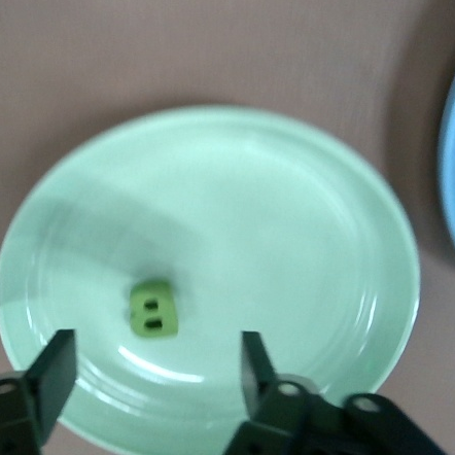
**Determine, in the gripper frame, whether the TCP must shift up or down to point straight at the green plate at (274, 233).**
Up

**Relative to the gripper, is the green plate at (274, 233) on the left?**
No

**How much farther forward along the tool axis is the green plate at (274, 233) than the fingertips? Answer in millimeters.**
36 millimeters

